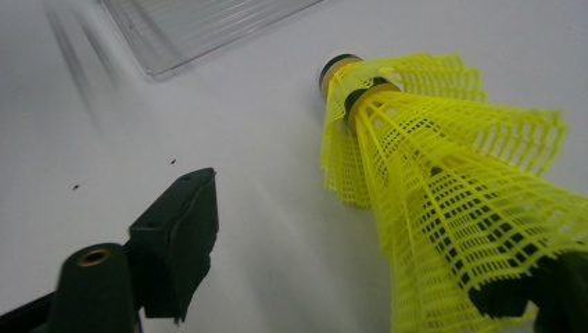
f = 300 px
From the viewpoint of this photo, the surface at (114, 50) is 21.6 centimetres away.
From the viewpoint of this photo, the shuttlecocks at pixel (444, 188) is 7.1 centimetres away.
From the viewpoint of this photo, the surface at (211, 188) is 9.0 centimetres away.
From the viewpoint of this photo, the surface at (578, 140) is 14.1 centimetres away.
